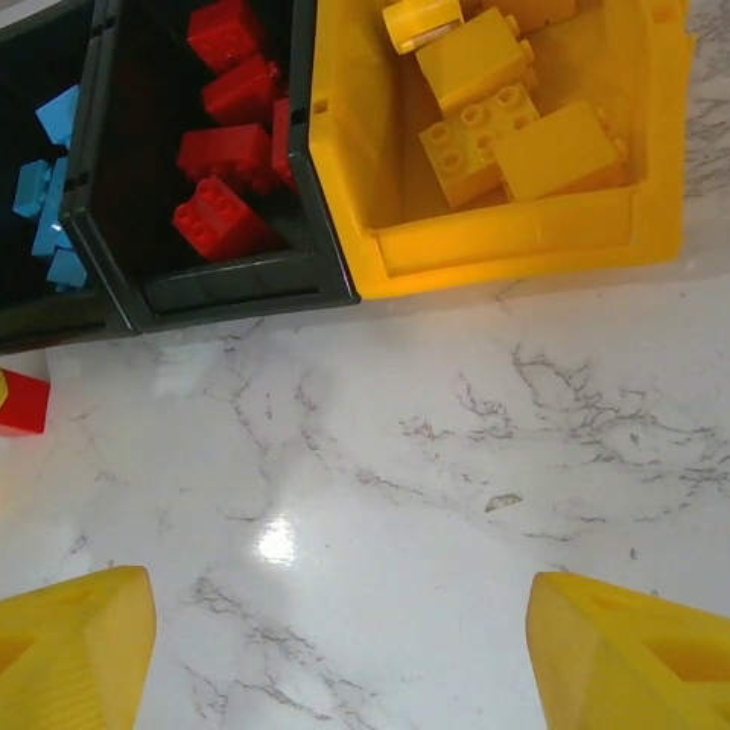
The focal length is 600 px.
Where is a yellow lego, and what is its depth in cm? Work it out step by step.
Position in the image: (457, 143)
Endpoints: (436, 169), (539, 118)
Apparent size = √((539 - 436)² + (169 - 118)²) = 115 px
Actual size ≈ 4.6 cm
Depth = focal length × actual size / apparent size = 600 × 4.6 / 115 = 24.0 cm
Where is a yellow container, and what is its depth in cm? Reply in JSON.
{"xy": [373, 145], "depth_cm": 25.0}
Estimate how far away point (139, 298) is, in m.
0.28
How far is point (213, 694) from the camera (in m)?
0.27
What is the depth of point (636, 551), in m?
0.21
